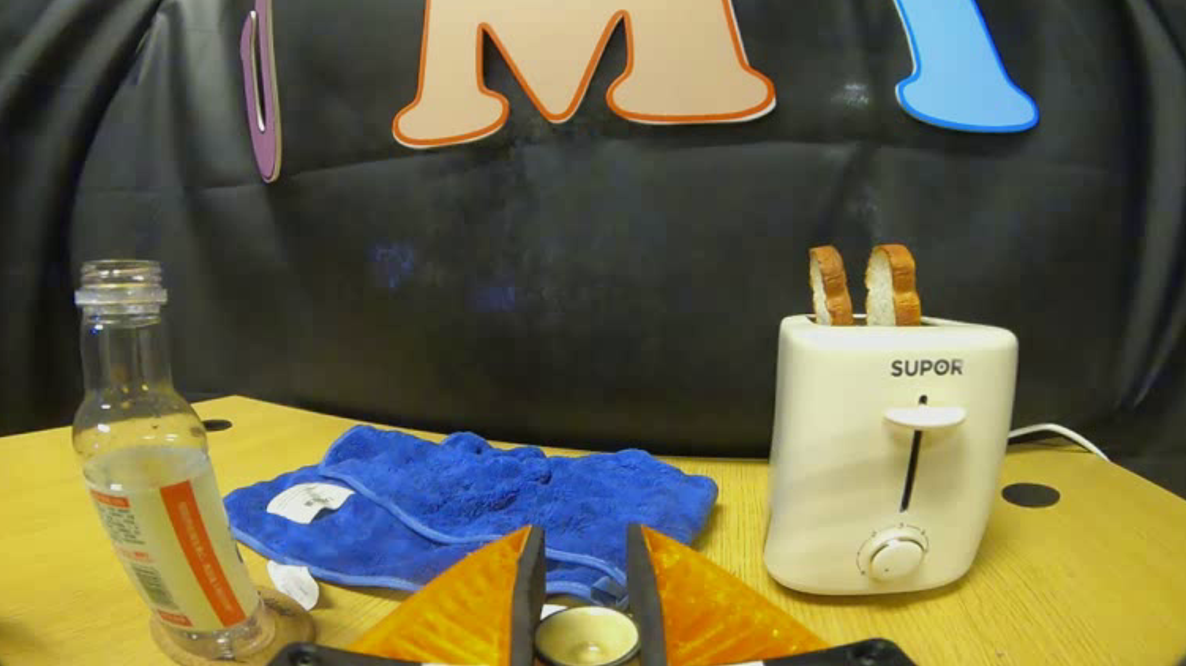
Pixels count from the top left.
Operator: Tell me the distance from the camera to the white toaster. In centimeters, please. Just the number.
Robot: 20.0
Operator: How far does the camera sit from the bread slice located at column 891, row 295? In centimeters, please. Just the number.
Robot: 28.4
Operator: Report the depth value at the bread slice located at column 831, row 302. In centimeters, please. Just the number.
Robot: 28.8
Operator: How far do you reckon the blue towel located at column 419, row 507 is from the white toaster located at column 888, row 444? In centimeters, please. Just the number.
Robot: 29.5
